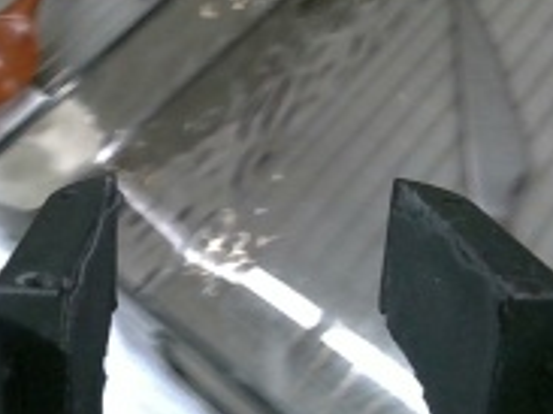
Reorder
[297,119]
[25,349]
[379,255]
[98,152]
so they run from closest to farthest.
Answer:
[25,349]
[98,152]
[379,255]
[297,119]

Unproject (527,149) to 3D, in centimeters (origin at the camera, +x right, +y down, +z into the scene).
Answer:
(8.9, -2.1, 25.0)

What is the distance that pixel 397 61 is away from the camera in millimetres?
271

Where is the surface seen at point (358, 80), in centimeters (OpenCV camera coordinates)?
(3.2, -5.1, 26.6)

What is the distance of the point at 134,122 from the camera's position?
0.684 ft

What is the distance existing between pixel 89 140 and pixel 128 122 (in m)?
0.017

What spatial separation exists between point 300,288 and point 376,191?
0.151 ft

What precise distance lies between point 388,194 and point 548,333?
0.169m

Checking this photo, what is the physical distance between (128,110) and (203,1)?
0.137ft

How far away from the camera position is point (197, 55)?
0.217 meters

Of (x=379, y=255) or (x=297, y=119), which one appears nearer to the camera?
(x=379, y=255)

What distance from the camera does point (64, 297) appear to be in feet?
0.222

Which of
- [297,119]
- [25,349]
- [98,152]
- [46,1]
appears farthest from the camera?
[46,1]

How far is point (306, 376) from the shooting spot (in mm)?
210

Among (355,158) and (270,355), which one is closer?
(270,355)

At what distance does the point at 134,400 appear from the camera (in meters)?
0.205

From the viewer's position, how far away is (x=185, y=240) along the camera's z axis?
0.764 feet

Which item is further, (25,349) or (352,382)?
(352,382)

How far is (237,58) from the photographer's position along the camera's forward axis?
0.607 ft

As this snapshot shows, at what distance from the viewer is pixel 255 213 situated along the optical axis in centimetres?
23.7

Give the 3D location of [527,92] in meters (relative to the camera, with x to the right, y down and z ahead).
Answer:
(0.094, -0.044, 0.263)

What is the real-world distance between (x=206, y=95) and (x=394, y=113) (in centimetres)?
9.9

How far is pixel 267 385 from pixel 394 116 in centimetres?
11.3
